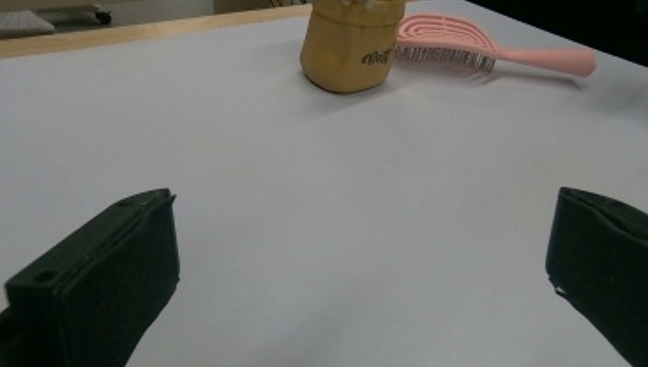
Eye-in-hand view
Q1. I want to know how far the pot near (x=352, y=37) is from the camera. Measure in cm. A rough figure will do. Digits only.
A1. 30

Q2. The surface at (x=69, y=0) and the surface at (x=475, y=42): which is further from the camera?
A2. surface at (x=69, y=0)

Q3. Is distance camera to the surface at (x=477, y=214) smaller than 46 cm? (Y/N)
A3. Y

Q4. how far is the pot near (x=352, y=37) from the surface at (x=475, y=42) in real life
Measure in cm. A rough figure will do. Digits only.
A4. 16

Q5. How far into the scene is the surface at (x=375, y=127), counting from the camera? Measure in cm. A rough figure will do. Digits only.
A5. 30

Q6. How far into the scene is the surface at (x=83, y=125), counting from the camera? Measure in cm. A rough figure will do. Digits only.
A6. 26

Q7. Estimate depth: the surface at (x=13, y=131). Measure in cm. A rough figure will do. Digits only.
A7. 24

